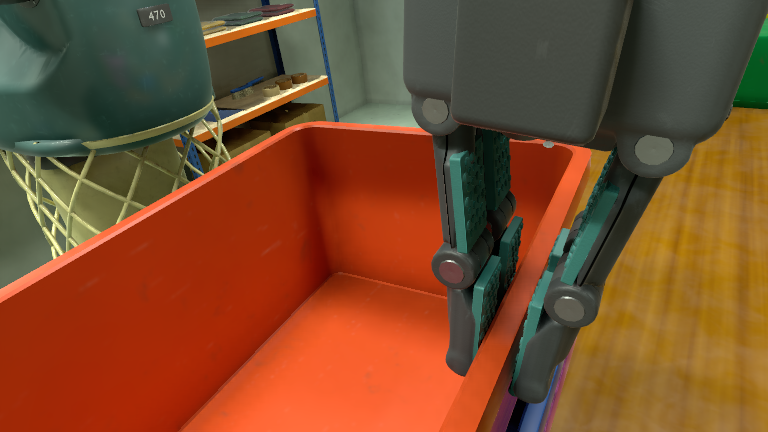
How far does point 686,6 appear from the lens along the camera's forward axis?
9.9 centimetres

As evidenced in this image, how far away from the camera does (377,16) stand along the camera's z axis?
13.177 ft

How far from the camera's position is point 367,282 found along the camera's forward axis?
44.5 cm

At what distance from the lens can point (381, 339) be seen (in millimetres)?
380

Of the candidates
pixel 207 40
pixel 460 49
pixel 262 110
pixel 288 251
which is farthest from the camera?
pixel 262 110

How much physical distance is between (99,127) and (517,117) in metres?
0.913

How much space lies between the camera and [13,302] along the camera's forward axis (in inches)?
9.39

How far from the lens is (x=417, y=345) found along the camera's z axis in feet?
1.214

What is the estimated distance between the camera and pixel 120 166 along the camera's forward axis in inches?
42.73

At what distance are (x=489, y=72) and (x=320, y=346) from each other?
31.6 centimetres

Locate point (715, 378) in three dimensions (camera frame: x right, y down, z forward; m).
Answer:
(0.319, 0.156, 0.473)

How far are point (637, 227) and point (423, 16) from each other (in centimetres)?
68.9

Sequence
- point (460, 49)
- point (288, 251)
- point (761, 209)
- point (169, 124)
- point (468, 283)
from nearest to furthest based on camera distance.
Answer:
point (460, 49)
point (468, 283)
point (288, 251)
point (761, 209)
point (169, 124)

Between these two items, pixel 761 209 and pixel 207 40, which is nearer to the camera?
pixel 761 209

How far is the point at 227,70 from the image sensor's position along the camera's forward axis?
313.1 cm

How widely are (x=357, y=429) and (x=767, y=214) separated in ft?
2.284

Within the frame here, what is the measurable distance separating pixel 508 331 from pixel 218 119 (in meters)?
1.064

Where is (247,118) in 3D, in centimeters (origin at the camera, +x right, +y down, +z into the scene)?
(-76.3, -54.5, 274.6)

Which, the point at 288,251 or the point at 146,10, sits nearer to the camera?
the point at 288,251

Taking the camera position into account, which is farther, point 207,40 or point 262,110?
point 262,110

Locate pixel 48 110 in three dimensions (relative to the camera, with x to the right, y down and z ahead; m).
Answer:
(-0.565, -0.178, 0.828)

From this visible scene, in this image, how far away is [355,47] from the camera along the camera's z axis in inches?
165.51

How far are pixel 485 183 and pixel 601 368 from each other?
40.7 centimetres
